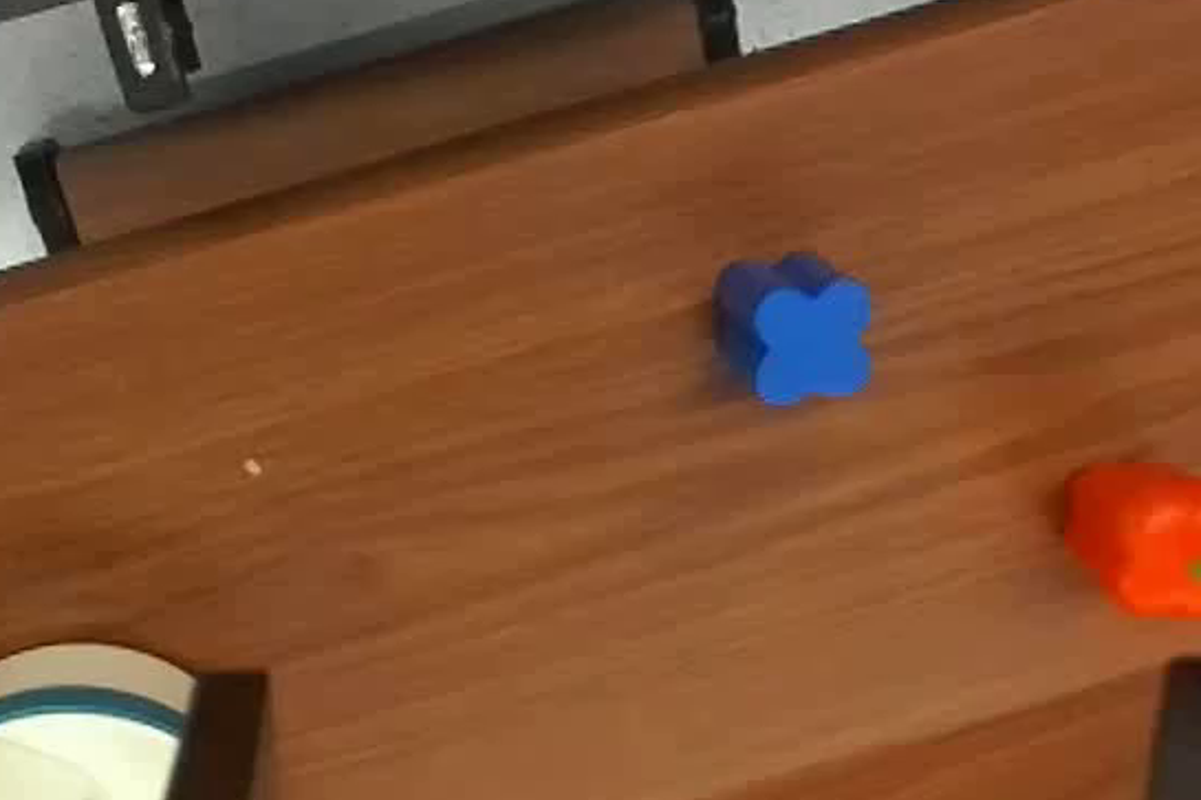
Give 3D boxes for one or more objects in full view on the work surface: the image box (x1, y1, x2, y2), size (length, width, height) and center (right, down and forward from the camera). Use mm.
blue flower-shaped block: [716, 253, 870, 406]; [38, 35, 48]; [56, -24, 515] mm

